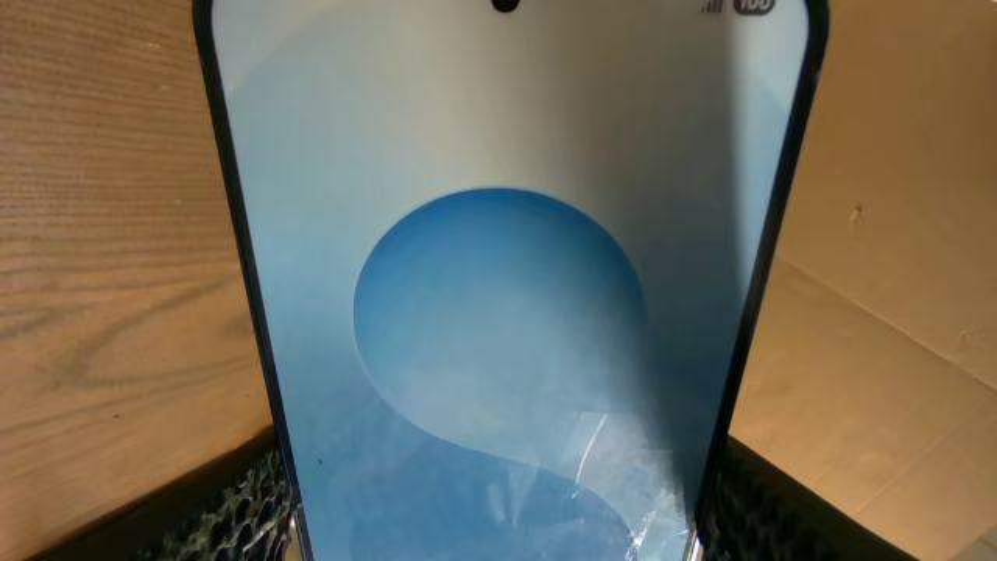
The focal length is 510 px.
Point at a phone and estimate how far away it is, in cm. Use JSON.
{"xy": [510, 162], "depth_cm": 7.0}
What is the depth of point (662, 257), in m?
0.075
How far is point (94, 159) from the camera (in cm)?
20.1
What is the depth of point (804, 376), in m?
0.803
